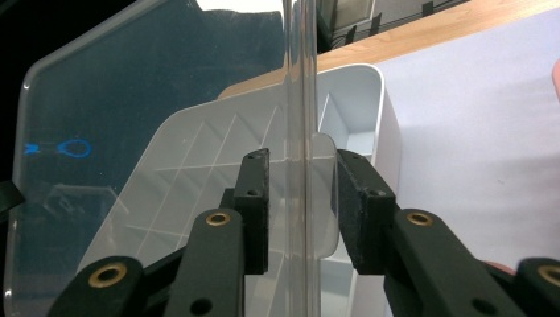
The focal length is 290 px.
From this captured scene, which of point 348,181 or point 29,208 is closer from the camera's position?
point 348,181

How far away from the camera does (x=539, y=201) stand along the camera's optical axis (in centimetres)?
18.6

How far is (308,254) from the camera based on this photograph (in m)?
0.085

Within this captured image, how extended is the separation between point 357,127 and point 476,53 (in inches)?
5.28

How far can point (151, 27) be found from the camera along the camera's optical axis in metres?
0.197

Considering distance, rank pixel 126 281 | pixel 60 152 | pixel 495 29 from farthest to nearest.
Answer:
pixel 495 29, pixel 60 152, pixel 126 281

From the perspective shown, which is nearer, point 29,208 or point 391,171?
point 391,171

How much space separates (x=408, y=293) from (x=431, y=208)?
180 mm

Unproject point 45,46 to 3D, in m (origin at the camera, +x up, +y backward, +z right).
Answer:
(0.353, -0.903, -0.740)

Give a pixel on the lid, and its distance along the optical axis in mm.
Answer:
[132, 99], 213 mm

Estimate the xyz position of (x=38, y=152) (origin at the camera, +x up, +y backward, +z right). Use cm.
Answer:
(0.5, -25.7, -21.7)

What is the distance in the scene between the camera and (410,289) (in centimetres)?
6.4

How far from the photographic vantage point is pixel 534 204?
0.614 ft

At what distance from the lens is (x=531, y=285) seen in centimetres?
5.2

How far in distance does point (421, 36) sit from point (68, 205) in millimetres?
427

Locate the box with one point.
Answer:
(359, 112)

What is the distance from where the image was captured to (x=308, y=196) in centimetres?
8.8

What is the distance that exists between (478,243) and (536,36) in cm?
20.0

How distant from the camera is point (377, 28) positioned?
59.73 inches
